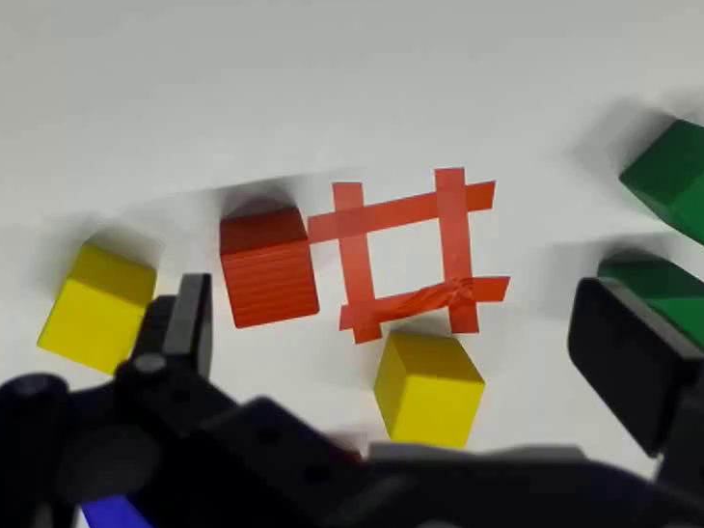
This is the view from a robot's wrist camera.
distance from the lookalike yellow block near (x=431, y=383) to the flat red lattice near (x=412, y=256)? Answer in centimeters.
Close to 7.9 cm.
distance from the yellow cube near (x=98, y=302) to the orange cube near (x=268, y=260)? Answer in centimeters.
Close to 9.7 cm.
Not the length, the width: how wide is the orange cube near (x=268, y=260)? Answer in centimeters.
Looks like 4.8 cm.
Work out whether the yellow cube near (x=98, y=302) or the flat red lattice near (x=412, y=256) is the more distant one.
The more distant is the flat red lattice.
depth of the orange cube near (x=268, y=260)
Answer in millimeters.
That's 360 mm.
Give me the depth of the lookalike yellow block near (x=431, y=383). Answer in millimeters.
Somewhere near 397 mm.
